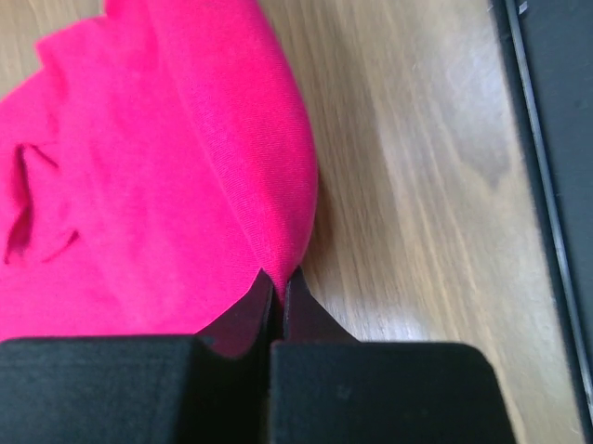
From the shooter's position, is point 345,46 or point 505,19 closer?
point 505,19

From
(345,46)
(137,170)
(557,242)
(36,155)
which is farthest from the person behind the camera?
(36,155)

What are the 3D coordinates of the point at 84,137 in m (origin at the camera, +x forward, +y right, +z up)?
(0.256, -0.150, 0.060)

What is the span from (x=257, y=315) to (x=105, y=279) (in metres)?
0.216

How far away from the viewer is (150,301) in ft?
0.805

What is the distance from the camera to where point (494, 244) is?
0.180 metres

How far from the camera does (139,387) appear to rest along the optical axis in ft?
0.099

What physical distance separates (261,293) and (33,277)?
27.1 cm

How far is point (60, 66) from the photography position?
264 millimetres

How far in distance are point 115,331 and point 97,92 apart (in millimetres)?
169

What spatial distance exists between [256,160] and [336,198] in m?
0.089

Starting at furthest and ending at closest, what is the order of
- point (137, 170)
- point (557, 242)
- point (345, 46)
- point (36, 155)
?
point (36, 155) → point (137, 170) → point (345, 46) → point (557, 242)

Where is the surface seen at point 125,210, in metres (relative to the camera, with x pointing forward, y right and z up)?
(0.248, -0.116, 0.008)

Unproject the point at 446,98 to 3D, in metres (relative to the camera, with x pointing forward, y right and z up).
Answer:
(0.186, 0.077, 0.063)

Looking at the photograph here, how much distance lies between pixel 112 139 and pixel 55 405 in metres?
0.254

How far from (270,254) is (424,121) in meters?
0.119

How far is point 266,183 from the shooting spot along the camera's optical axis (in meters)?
0.129

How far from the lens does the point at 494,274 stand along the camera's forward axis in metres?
0.181

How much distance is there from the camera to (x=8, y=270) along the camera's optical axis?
294mm

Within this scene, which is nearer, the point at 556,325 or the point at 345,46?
the point at 556,325

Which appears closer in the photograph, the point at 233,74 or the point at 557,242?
the point at 233,74

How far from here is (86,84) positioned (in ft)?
0.838

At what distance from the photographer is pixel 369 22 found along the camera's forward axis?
0.200 metres
